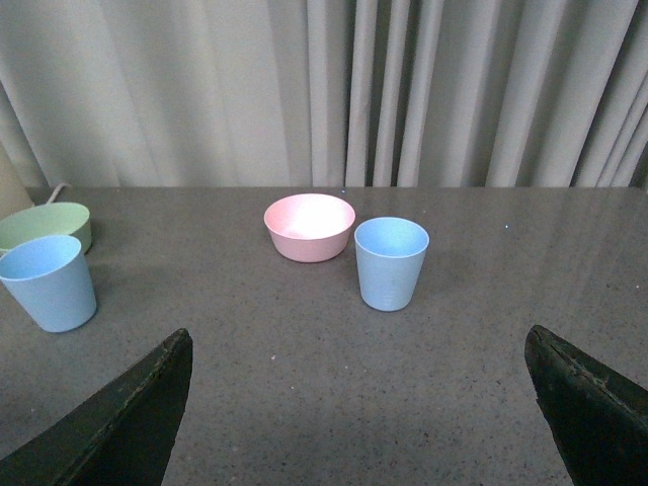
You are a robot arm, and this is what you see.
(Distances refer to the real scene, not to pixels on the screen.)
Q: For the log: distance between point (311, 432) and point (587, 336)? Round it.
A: ~30cm
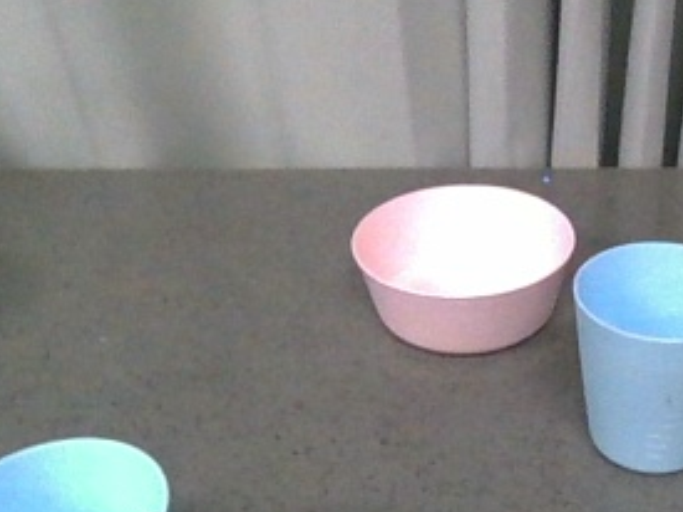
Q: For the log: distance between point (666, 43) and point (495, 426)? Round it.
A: ~32cm
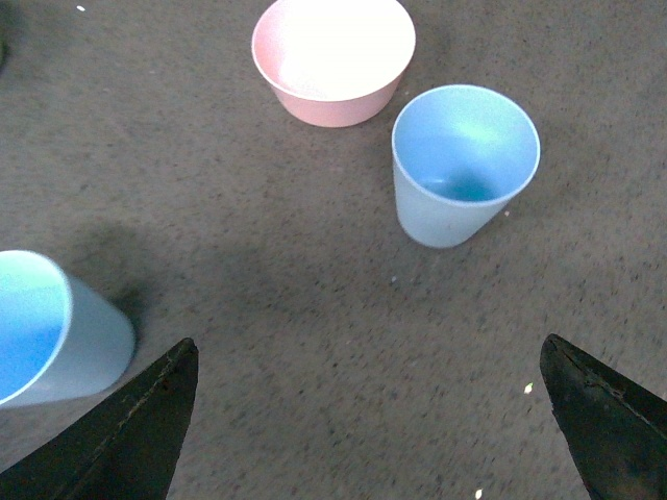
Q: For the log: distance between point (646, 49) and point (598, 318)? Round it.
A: ~25cm
